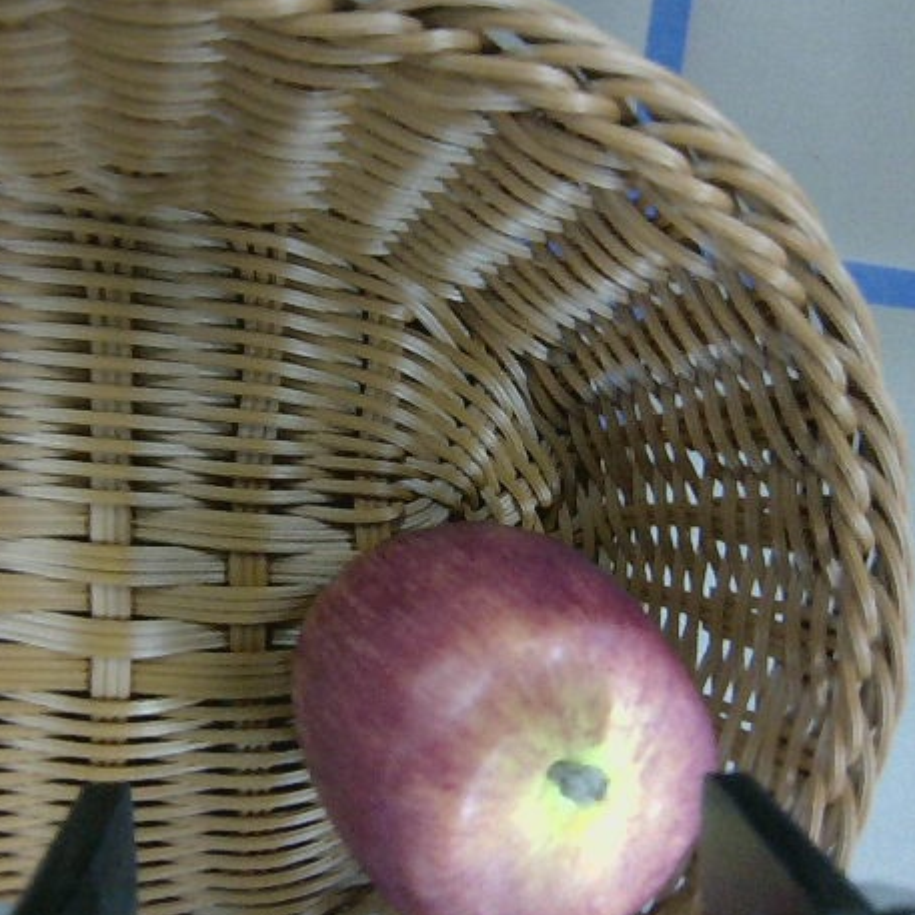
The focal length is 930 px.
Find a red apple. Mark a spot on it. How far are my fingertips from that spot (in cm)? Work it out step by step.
Where the fingertips would meet: pixel (411, 797), depth ≈ 16.0 cm
Red apple: pixel (505, 731), depth ≈ 15.5 cm
Ahead = object depth - fingertip depth = 15.5 - 16.0 = -0.5 cm
Right of the fingertips ≈ 1.5 cm
Down from the fingertips ≈ -1.3 cm
Straight-line distance = √(ahead² + right² + down²) = √((-0.5)² + 1.5² + (-1.3)²) = 2.0 cm
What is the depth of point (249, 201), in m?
0.192
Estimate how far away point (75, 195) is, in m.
0.191
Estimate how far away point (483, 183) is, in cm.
17.4
